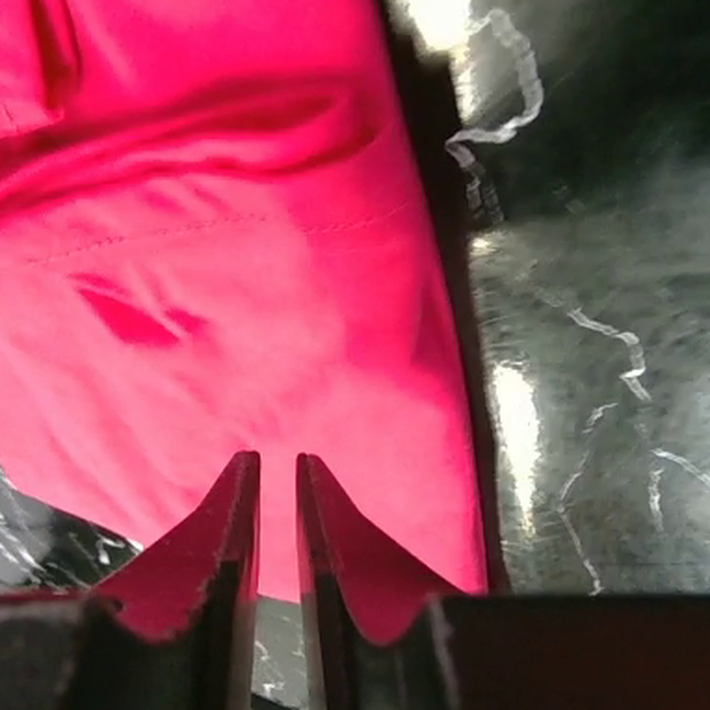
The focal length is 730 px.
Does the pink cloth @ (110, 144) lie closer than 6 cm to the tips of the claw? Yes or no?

no

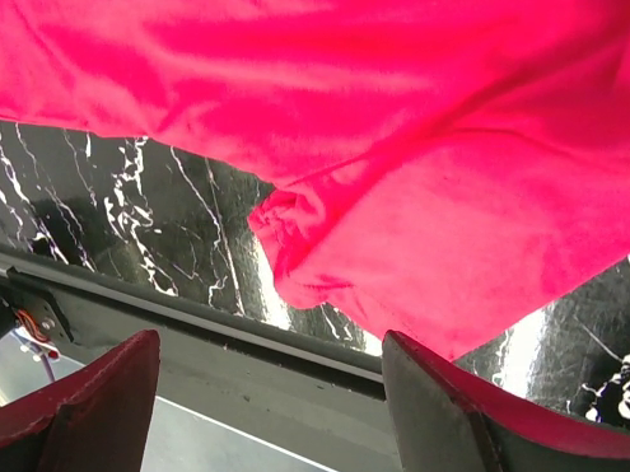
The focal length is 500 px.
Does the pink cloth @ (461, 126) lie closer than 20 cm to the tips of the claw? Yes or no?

yes

